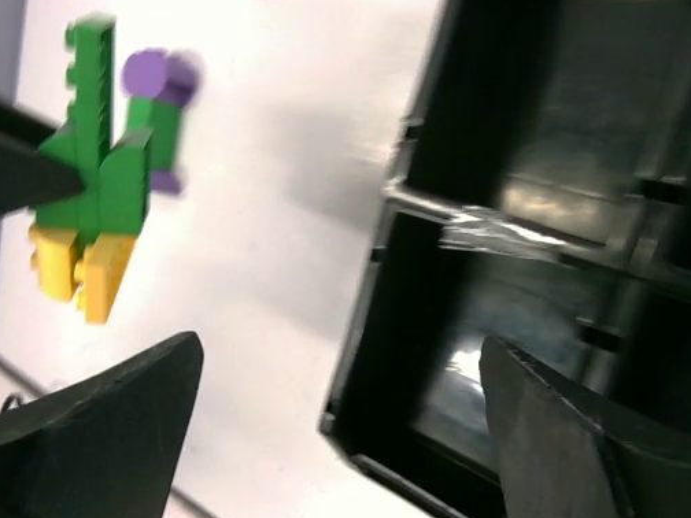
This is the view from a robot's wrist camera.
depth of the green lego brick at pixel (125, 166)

24.7 cm.

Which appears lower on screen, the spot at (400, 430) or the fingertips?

The spot at (400, 430).

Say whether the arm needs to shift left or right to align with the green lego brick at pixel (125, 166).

Left.

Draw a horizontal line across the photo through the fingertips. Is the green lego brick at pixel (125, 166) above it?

Yes.

